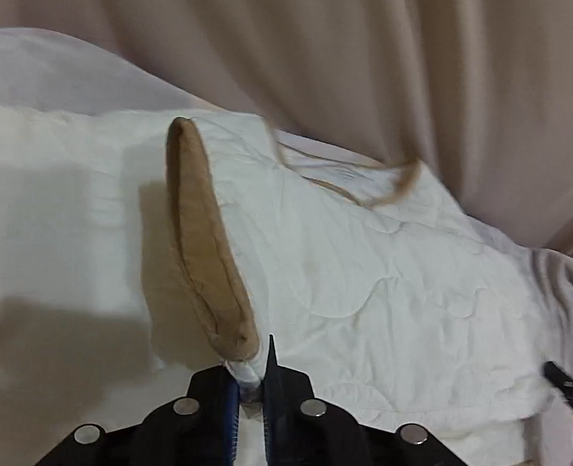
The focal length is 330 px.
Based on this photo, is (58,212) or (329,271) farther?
(329,271)

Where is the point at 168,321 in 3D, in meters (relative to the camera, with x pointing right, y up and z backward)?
(-0.055, -0.041, -0.141)

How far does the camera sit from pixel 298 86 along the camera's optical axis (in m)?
0.282

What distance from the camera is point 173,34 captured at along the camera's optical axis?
0.236 metres

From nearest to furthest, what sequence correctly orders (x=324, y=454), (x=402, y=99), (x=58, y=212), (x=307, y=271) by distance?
(x=324, y=454) < (x=58, y=212) < (x=307, y=271) < (x=402, y=99)

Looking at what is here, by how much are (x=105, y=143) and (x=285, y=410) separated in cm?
18.7

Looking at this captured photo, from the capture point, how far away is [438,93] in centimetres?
27.9

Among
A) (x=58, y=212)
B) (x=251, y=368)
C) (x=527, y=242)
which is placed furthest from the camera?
(x=527, y=242)

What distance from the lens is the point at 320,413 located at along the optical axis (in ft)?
0.240

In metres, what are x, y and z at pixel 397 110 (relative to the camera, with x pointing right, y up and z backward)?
(0.113, 0.124, -0.297)

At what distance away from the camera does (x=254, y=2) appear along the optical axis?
0.712 feet

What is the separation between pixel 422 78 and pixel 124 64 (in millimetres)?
281

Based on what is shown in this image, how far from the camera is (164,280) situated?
150 mm

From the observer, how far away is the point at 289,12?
223 millimetres

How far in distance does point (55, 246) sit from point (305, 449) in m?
0.141

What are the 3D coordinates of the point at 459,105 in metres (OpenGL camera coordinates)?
(0.181, 0.134, -0.284)

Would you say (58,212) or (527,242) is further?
(527,242)

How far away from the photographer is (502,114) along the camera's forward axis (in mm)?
293

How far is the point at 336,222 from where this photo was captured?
229 mm

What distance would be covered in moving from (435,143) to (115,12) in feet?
1.162

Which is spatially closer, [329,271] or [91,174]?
[91,174]

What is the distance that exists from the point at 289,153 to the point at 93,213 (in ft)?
0.711
